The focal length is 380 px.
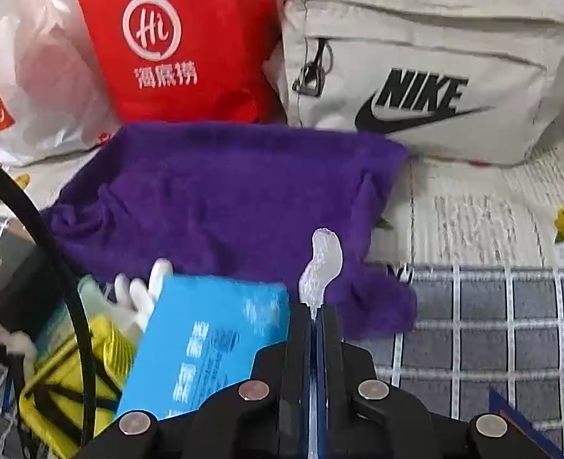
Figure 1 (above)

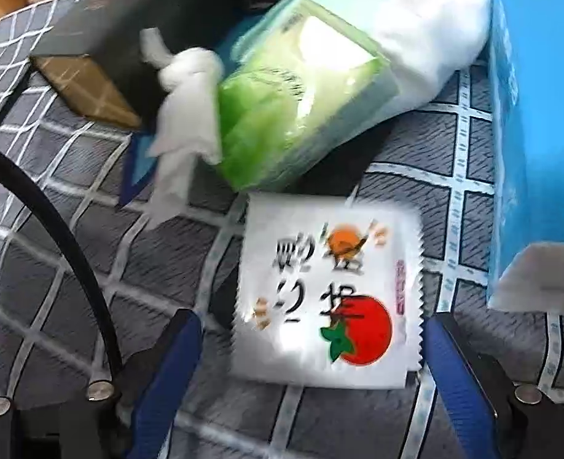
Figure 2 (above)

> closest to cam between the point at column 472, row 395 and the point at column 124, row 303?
the point at column 472, row 395
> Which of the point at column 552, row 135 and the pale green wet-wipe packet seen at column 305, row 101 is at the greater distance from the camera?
the pale green wet-wipe packet seen at column 305, row 101
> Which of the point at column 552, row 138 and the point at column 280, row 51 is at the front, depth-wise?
the point at column 552, row 138
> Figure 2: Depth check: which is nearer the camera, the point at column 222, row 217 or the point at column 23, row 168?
the point at column 222, row 217
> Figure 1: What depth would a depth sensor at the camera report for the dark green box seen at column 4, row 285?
26.5 cm
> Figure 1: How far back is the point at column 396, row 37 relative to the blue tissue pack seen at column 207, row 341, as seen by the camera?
12.1 cm
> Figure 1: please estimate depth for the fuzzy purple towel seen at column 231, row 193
38.6 cm
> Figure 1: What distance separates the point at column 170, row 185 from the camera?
41.1 cm
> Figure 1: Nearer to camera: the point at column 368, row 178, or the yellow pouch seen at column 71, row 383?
the yellow pouch seen at column 71, row 383
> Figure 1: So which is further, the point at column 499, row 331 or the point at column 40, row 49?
the point at column 40, row 49
